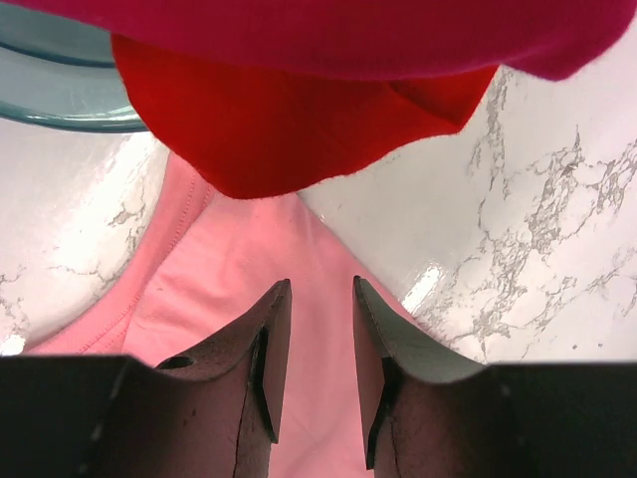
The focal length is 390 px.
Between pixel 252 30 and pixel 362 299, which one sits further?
pixel 362 299

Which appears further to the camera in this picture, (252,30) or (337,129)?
(337,129)

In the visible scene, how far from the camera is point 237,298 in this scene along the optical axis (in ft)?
0.644

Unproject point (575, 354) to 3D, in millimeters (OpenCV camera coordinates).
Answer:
(183, 83, 281)

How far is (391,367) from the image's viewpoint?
0.072 meters

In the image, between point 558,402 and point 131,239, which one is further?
point 131,239

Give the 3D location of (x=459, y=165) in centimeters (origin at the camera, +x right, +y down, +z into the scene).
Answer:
(7.3, -4.0, 21.0)

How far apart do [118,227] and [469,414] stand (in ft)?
0.610

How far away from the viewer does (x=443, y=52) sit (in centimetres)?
6.2

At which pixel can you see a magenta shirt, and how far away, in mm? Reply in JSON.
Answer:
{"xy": [348, 35], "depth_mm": 62}

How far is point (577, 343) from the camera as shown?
277mm

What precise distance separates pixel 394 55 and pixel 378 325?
0.063m

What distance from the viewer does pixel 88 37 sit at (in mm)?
90

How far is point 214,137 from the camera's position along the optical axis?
0.281 ft

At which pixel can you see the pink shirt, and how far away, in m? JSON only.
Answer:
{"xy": [229, 299], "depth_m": 0.195}

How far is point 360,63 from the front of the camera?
0.211ft

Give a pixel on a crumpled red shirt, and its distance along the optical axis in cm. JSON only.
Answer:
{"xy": [299, 129], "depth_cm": 8.8}

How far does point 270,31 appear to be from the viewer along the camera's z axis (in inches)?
2.50

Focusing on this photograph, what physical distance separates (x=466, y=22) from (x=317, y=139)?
0.133 feet

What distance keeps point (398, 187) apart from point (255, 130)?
0.134 meters
